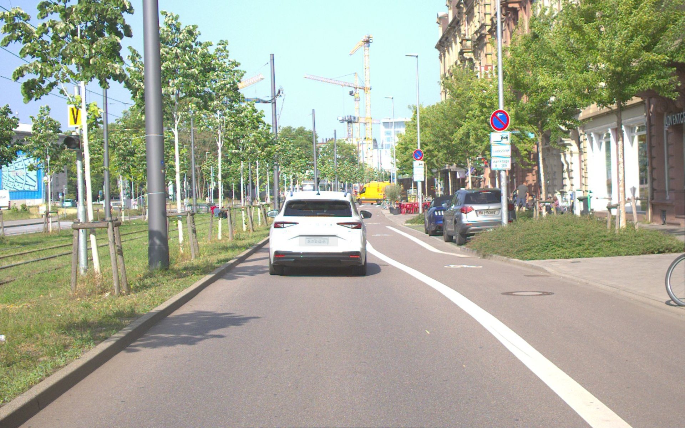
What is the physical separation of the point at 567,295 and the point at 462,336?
17.2ft

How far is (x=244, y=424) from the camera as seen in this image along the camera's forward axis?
812 cm

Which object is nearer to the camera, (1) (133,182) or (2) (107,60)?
(2) (107,60)

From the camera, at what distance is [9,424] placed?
24.9 ft

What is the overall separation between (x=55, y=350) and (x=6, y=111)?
38.6 m

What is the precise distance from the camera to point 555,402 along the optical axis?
29.2ft

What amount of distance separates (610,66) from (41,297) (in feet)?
49.0

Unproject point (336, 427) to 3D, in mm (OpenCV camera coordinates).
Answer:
(-23, 1415, 7992)

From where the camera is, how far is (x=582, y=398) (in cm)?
907

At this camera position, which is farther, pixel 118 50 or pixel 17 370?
pixel 118 50

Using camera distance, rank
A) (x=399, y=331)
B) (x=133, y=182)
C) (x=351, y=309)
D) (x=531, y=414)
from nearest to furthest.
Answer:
(x=531, y=414), (x=399, y=331), (x=351, y=309), (x=133, y=182)

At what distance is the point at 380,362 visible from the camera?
1097cm

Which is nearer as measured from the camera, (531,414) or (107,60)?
(531,414)

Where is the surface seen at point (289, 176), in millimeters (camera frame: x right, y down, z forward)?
(-3034, -1990, 72677)

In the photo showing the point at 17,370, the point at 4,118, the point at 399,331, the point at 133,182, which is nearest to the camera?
the point at 17,370

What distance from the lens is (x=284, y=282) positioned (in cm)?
2065

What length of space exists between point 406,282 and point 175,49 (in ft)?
31.2

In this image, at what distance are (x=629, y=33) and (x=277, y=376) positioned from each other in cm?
1859

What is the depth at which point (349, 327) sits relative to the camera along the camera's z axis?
44.9 ft

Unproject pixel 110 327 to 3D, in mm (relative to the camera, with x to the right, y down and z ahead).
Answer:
(-2459, 1249, 13080)

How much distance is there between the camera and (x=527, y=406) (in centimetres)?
877

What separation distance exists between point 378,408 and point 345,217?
13.1 meters

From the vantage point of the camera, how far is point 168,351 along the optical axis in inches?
471
